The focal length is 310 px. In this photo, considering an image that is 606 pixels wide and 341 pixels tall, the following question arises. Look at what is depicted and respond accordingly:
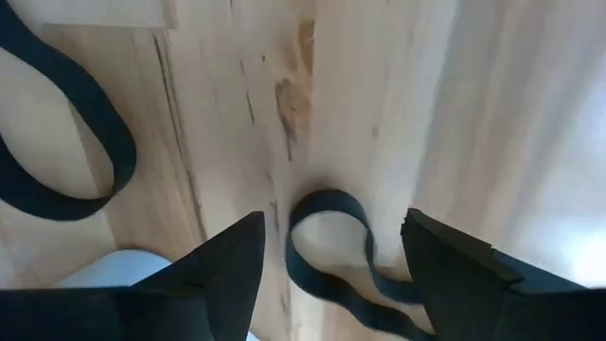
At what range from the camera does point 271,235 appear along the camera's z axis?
0.140 meters

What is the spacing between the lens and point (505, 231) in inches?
5.49

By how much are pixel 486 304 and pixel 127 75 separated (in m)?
0.124

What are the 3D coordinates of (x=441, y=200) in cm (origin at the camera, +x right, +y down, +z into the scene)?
(5.7, 1.3, 13.1)

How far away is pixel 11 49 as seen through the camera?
94mm

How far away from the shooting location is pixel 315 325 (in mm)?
170

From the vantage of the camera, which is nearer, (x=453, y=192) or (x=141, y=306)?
(x=141, y=306)

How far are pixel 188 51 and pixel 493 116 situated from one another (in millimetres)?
111

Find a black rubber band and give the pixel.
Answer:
(327, 237)

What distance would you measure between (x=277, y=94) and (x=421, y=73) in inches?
1.99

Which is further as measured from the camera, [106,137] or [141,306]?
[106,137]

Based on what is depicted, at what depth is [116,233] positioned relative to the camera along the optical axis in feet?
0.455

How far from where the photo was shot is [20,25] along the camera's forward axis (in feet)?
0.315

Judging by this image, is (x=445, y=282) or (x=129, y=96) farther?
(x=129, y=96)

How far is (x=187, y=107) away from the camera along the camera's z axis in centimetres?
11.1

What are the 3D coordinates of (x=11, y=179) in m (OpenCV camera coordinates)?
(-0.115, 0.003, 0.118)

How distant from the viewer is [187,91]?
0.356 feet

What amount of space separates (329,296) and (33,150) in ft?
0.451
